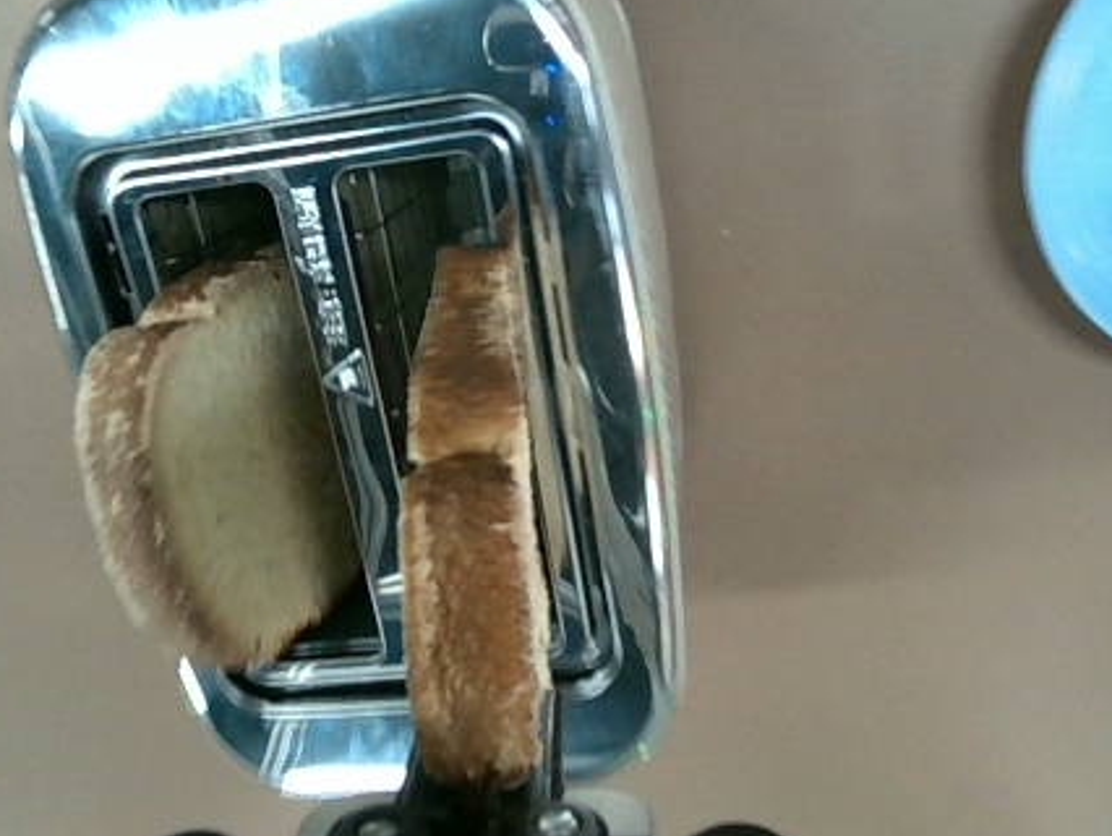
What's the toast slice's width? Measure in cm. 2.0
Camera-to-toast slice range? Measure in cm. 14.1
